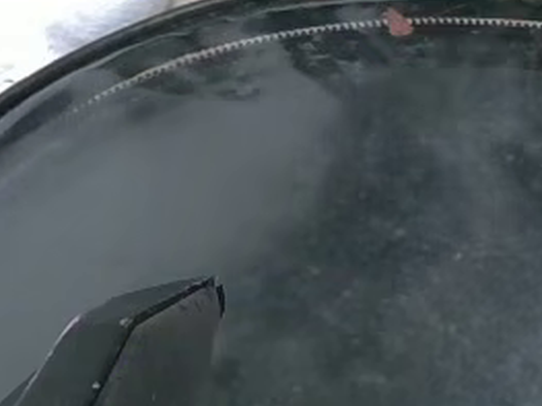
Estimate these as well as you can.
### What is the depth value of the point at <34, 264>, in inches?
5.3

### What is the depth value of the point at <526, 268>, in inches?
4.4

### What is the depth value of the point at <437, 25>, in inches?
5.8

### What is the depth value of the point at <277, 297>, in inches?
4.6

